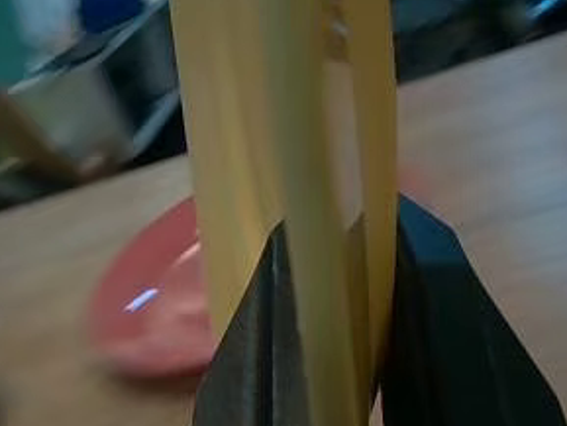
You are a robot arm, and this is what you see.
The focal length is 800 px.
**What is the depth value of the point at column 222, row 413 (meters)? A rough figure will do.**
0.07 meters.

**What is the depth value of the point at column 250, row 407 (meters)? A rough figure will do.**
0.07 meters.

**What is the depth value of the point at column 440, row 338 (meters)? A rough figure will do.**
0.08 meters.

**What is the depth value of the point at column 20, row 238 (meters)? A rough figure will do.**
0.79 meters.

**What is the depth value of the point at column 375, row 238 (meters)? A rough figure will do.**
0.08 meters.

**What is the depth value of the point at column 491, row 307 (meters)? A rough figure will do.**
0.08 meters.

